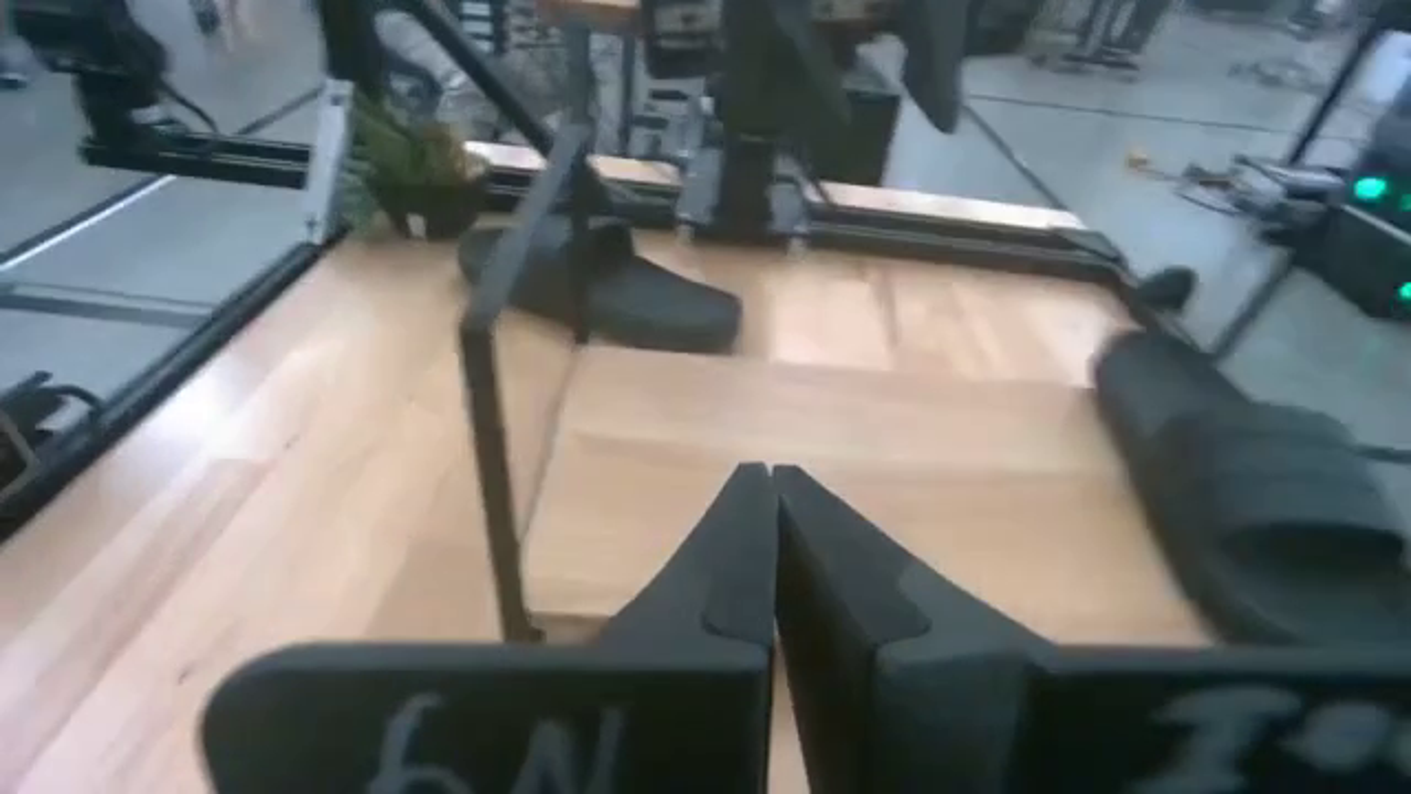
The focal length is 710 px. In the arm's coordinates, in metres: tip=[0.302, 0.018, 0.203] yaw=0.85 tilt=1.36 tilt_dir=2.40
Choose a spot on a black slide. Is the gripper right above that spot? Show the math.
Black slide: pixel (1275, 526)
Spot straight below the gripper: below the picture
Offset right in the picture ≈ 0.249 m
Offset up in the picture ≈ 0.143 m
Picture right, in the arm's axes = (cos(yaw), sin(yaw)) = (cos(0.85), sin(0.85)) = (0.660, 0.751)
Picture up, in the arm's axes = (-sin(yaw), cos(yaw)) = (-0.751, 0.660)
Move = offset right * picture right + offset up * picture up = 0.249 * (0.660, 0.751) + 0.143 * (-0.751, 0.660) = (0.057, 0.281) m
Goal = tip + move = (0.302, 0.018) + (0.057, 0.281) = (0.359, 0.299) m
Distance to move = sqrt(0.057^2 + 0.281^2) = 0.287 m
Lined up (within 0.02 m)? 0.287 >= 0.02, so no
